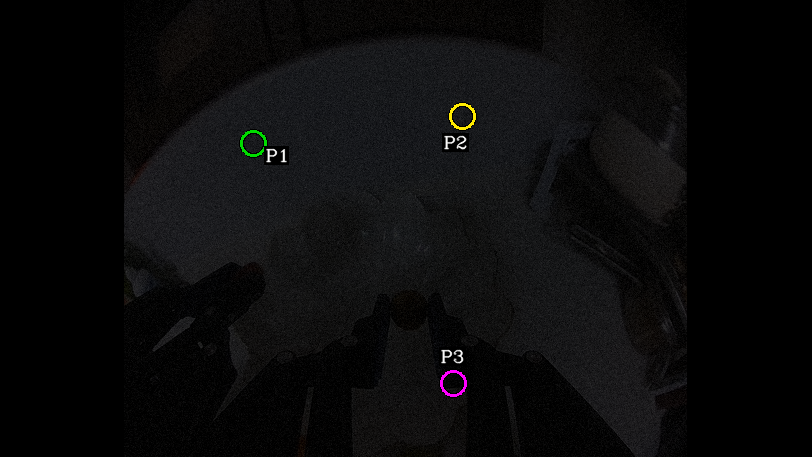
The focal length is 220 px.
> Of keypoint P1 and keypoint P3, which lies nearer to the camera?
keypoint P3
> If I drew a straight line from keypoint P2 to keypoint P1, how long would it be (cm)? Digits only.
25.2
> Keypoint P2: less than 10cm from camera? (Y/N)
N.
